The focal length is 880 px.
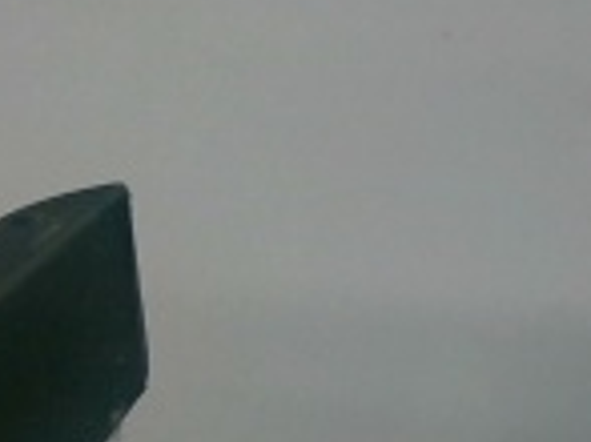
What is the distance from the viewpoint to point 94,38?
0.934 ft

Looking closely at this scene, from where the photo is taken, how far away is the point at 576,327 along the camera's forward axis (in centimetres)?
18.9

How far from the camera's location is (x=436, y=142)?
0.229 m

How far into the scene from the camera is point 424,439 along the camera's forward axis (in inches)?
7.22

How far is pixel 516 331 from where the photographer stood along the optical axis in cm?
19.2

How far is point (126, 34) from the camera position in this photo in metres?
0.283

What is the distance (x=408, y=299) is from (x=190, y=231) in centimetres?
6.0

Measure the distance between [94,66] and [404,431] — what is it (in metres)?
0.153

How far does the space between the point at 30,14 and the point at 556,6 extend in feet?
0.553

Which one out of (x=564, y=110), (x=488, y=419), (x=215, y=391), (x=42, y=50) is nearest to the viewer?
(x=488, y=419)

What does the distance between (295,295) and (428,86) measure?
0.072 m

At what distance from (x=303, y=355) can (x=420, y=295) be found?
2.9cm

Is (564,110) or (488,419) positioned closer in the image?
(488,419)

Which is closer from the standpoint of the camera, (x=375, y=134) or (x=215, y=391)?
(x=215, y=391)

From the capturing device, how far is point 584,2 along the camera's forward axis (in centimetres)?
24.7

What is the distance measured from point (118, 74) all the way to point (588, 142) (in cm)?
14.0

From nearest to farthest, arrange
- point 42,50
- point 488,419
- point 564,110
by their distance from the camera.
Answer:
1. point 488,419
2. point 564,110
3. point 42,50

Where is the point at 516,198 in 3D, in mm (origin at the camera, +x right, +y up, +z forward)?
(55, 5, 212)

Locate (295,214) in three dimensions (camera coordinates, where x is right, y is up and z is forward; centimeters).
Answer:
(0.1, 0.2, 22.6)

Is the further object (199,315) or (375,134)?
(375,134)

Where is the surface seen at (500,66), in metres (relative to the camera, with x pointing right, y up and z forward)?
(0.058, 0.044, 0.240)

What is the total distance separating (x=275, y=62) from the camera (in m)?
0.261

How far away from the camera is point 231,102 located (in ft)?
0.836
